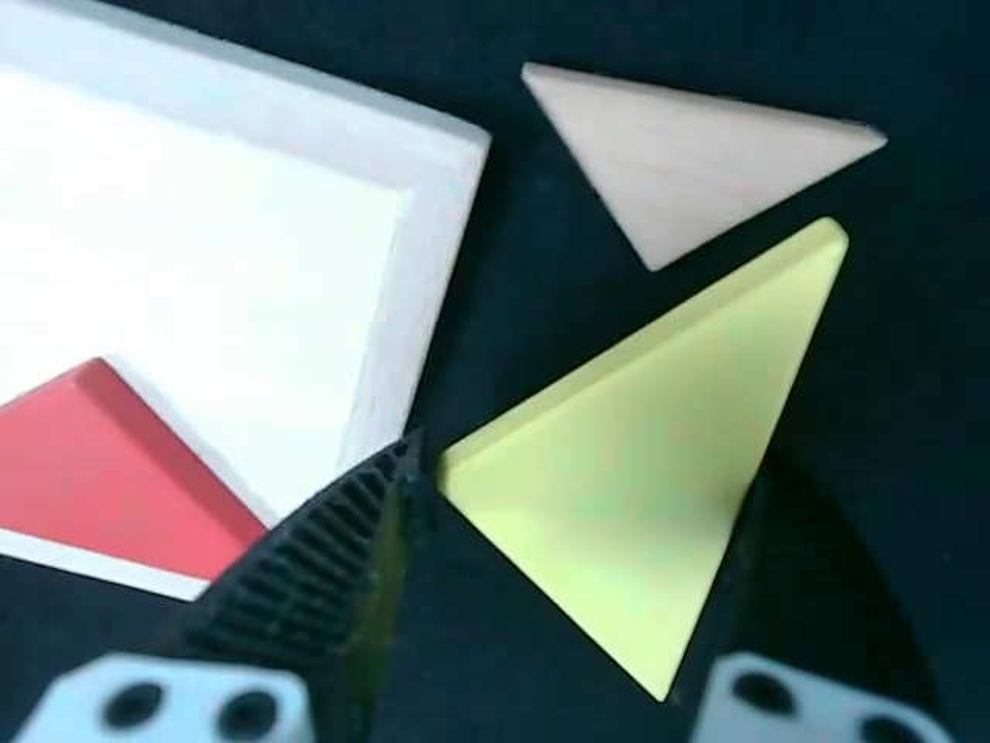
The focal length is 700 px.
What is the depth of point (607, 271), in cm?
12.1
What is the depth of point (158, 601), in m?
0.175
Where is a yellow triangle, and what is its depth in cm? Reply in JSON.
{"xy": [650, 496], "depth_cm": 11.9}
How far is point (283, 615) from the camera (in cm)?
8.9
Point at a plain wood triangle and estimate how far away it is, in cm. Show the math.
Position in the image: (696, 147)
Edges: (676, 258), (706, 96)
Span in the image = √((706 - 676)² + (258 - 96)²) = 165 px
Real span ≈ 2.5 cm
Depth = focal length · real span / span in the image = 700 · 2.5 / 165 = 10.6 cm
